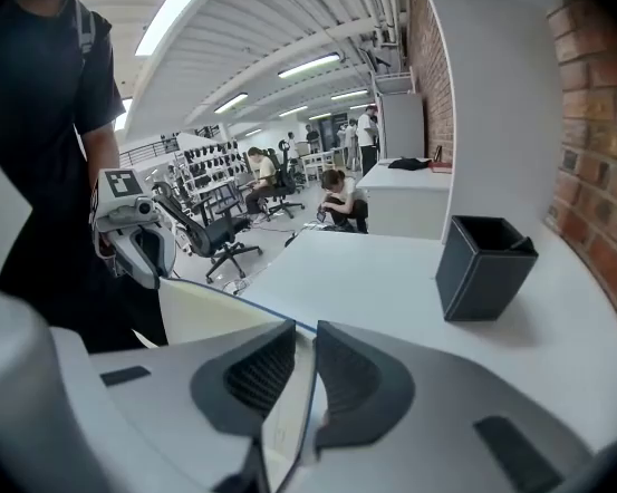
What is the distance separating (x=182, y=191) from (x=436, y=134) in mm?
5168

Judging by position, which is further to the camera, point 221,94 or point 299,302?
point 221,94

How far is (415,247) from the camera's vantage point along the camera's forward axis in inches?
12.99

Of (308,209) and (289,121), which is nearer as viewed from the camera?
(308,209)

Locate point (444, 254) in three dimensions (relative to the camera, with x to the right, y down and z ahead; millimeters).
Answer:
(204, 15, 213)

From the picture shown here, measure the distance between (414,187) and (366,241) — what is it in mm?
616

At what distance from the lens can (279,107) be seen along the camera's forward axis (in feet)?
13.589

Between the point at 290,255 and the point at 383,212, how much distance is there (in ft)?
2.380

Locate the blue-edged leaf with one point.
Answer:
(209, 312)

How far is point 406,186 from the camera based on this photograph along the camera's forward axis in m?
0.765

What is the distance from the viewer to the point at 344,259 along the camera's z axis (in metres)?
0.347

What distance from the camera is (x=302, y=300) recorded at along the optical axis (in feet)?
0.909

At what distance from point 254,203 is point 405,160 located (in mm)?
2195

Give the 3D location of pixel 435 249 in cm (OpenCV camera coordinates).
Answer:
(26.9, 0.8, 30.9)

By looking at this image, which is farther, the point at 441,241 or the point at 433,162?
the point at 433,162

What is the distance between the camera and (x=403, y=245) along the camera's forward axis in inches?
13.48

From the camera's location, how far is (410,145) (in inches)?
70.52

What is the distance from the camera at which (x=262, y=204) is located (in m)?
2.760
